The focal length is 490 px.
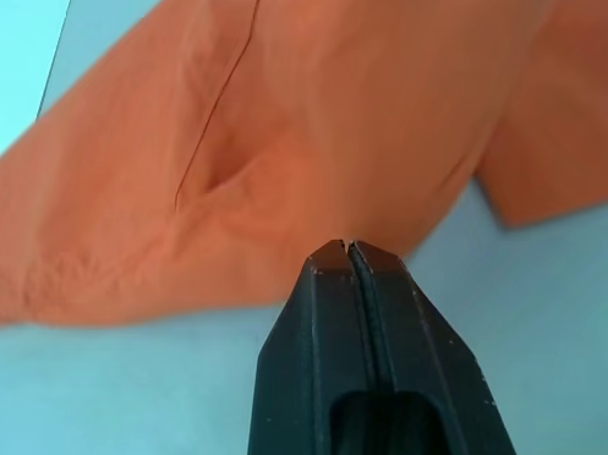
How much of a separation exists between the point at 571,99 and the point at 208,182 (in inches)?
5.32

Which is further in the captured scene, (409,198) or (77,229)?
(77,229)

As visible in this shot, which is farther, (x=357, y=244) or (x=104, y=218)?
(x=104, y=218)

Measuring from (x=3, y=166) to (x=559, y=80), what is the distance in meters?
0.23

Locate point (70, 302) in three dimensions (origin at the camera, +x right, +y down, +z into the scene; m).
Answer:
(-0.089, 0.029, 0.183)

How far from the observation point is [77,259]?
7.29 inches

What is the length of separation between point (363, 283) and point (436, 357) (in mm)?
17

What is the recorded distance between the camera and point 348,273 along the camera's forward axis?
78 millimetres

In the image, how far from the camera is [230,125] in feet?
0.51

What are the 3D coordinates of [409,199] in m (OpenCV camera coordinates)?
(0.021, -0.006, 0.097)

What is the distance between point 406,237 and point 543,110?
11.1cm

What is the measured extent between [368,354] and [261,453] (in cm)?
1.9

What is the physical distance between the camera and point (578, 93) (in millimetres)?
178

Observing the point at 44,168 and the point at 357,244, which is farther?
the point at 44,168

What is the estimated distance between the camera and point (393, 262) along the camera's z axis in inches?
3.14

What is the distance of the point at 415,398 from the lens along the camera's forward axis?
2.36 inches

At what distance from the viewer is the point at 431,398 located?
5.9cm

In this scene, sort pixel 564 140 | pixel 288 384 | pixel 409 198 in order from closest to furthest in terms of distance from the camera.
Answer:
pixel 288 384
pixel 409 198
pixel 564 140

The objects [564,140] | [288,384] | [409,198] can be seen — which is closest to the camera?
[288,384]

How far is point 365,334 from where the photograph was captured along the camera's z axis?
0.07 m

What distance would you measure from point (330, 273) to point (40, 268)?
157mm

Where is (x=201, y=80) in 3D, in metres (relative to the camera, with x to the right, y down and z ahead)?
(-0.034, -0.048, 0.159)

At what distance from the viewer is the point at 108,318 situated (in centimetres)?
18.2
